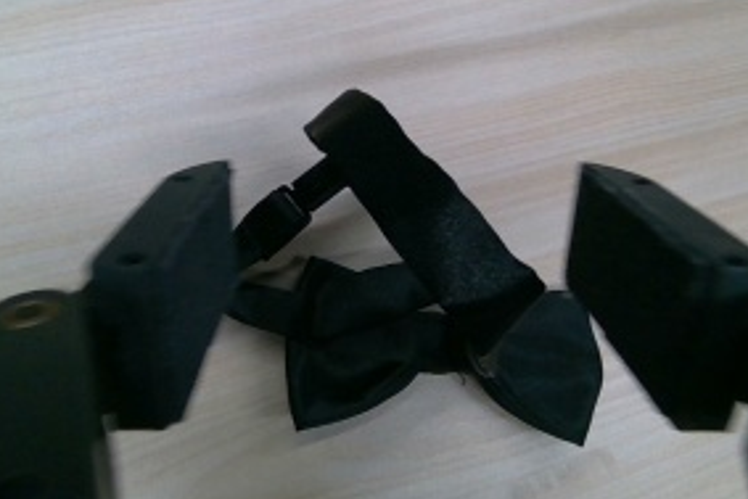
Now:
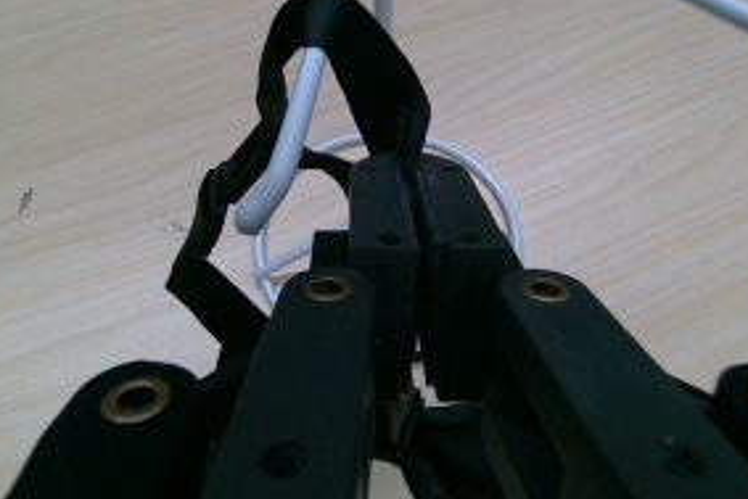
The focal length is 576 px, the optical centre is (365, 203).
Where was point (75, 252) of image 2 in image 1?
out of view
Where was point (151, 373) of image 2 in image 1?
on the gripper
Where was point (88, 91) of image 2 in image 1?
out of view
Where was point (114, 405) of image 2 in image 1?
on the gripper
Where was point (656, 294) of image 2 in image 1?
out of view
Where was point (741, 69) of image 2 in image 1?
out of view
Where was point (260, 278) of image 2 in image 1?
out of view
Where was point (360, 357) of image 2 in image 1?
on the gripper
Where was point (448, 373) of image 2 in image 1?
on the gripper
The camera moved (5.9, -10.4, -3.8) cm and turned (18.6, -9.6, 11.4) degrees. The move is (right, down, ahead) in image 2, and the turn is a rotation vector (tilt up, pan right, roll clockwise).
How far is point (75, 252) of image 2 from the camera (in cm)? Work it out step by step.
Match in image 1: out of view, so can't triangulate
Depth by eye ≈ 30.1 cm
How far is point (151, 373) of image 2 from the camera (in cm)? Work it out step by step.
Match in image 1: it moves with the camera, so can't triangulate
Depth by eye ≈ 6.5 cm
